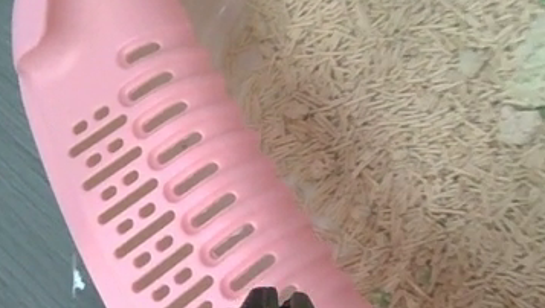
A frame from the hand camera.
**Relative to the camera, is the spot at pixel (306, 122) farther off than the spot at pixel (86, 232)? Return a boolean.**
true

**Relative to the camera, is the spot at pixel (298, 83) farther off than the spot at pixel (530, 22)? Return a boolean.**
true

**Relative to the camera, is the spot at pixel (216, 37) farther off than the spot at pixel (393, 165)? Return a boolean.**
true

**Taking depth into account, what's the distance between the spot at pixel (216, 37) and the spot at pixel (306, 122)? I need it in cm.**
Looks like 6.1cm.

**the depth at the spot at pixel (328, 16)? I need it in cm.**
The spot at pixel (328, 16) sits about 28.0cm away.

